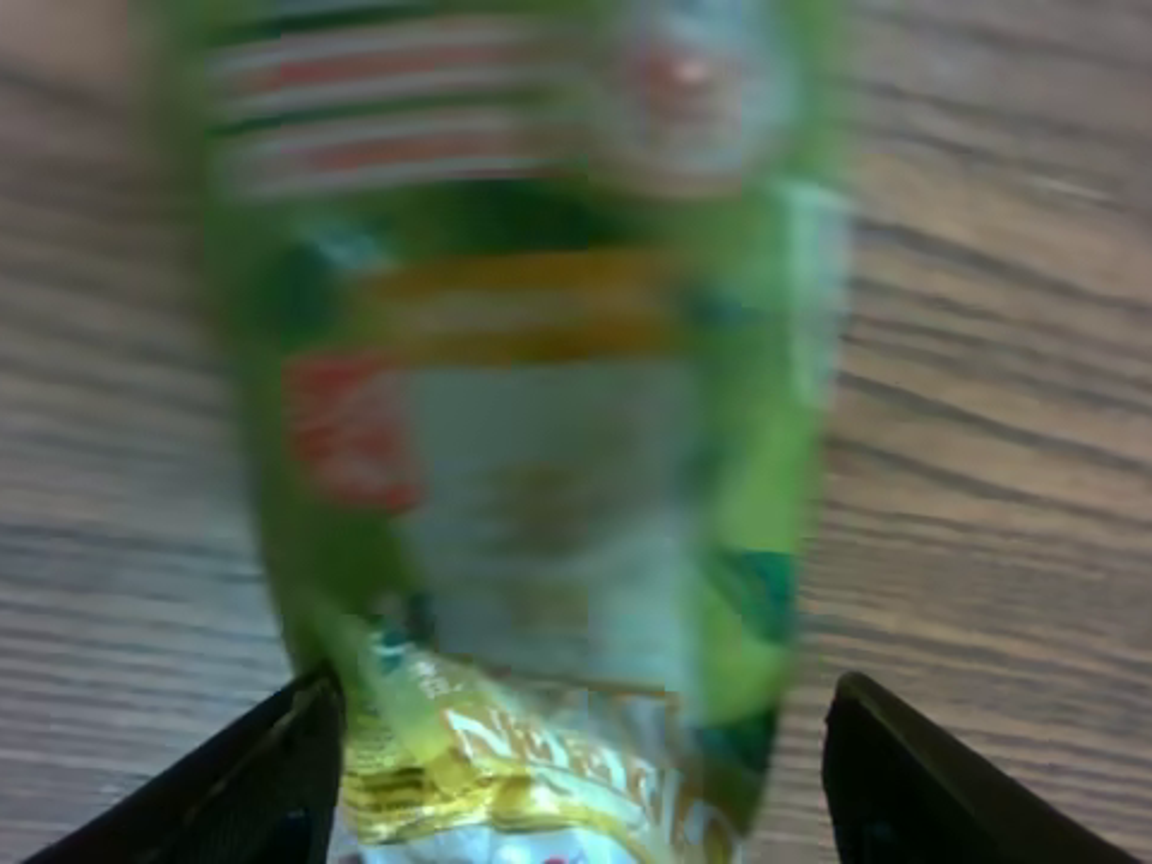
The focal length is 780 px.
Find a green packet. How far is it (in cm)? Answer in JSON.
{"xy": [517, 181], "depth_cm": 9.9}
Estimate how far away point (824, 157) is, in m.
0.105
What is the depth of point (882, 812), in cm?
7.8
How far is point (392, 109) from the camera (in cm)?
9.6
